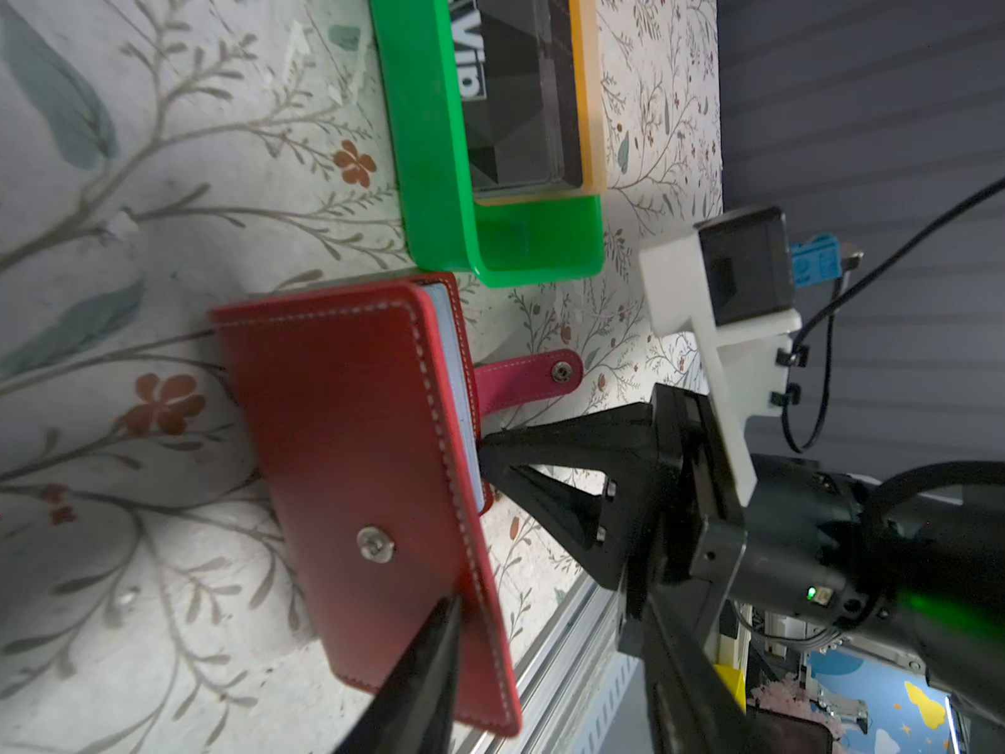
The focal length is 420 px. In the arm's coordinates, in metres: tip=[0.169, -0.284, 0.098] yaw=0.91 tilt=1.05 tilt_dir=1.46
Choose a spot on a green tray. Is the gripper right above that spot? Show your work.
Green tray: pixel (444, 195)
Where the gripper would land: (510, 609)
Gap right in the image: about 0.015 m (measured in the arm's xy plane; from this camera angle, the point appears left of the landing spot)
Gap up in the image: about 0.106 m
Image right, in the arm's axes = (cos(yaw), sin(yaw)) = (cos(0.91), sin(0.91)) = (0.614, 0.790)
Image up, in the arm's axes = (-sin(yaw), cos(yaw)) = (-0.790, 0.614)
Move = gap right * image right + gap up * image up = 0.015 * (0.614, 0.790) + 0.106 * (-0.790, 0.614) = (-0.075, 0.077) m
New position = tip + move = (0.169, -0.284) + (-0.075, 0.077) = (0.094, -0.207) m
Length of the move = sqrt((-0.075)^2 + 0.077^2) = 0.107 m
Lined up (within 0.02 m)? 0.107 >= 0.02, so no
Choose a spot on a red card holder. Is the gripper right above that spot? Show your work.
Red card holder: pixel (351, 443)
Where the gripper would land: (510, 609)
Gap right in the image: about -0.022 m
Gap up in the image: about 0.037 m
Image right, in the arm's axes = (cos(yaw), sin(yaw)) = (cos(0.91), sin(0.91)) = (0.614, 0.790)
Image up, in the arm's axes = (-sin(yaw), cos(yaw)) = (-0.790, 0.614)
Move = gap right * image right + gap up * image up = -0.022 * (0.614, 0.790) + 0.037 * (-0.790, 0.614) = (-0.043, 0.005) m
New position = tip + move = (0.169, -0.284) + (-0.043, 0.005) = (0.126, -0.279) m
Length of the move = sqrt((-0.043)^2 + 0.005^2) = 0.043 m
Lined up (within 0.02 m)? 0.043 >= 0.02, so no
